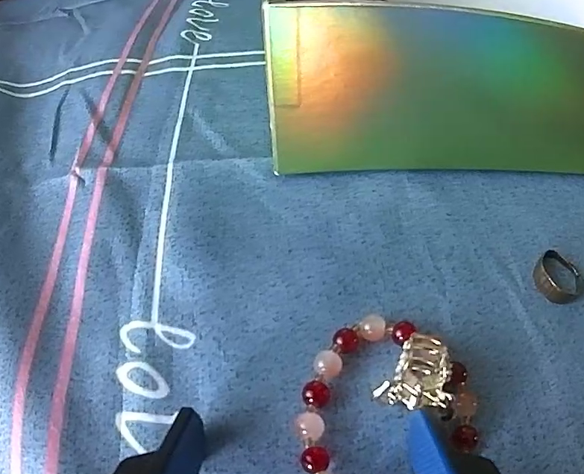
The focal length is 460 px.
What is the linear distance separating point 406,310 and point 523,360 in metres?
0.043

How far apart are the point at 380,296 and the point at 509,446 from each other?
64 mm

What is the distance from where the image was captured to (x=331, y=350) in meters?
0.136

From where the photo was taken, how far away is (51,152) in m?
0.206

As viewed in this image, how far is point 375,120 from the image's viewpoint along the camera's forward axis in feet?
0.528

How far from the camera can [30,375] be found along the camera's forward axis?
0.131m

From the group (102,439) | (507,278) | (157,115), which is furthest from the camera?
(157,115)

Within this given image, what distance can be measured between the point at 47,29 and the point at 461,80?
32.6cm

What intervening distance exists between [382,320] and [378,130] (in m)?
0.070

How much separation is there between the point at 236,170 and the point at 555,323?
0.447 feet

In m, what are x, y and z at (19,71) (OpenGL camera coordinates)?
(-0.189, 0.123, -0.268)

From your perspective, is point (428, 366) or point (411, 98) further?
point (411, 98)

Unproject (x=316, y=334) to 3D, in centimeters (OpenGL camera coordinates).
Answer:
(0.8, -3.0, -14.1)

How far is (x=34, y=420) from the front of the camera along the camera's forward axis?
0.121m

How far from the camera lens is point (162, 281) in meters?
0.154

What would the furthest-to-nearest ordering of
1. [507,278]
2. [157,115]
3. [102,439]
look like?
[157,115], [507,278], [102,439]

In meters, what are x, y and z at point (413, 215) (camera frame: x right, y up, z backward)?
(0.046, 0.009, -0.170)

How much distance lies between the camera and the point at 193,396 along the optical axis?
0.422 ft

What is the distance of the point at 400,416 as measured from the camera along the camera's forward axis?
12.3 centimetres

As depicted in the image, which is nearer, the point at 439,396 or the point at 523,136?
the point at 439,396

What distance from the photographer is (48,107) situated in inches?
9.15

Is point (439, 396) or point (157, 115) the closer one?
point (439, 396)

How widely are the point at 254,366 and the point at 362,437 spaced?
39 mm
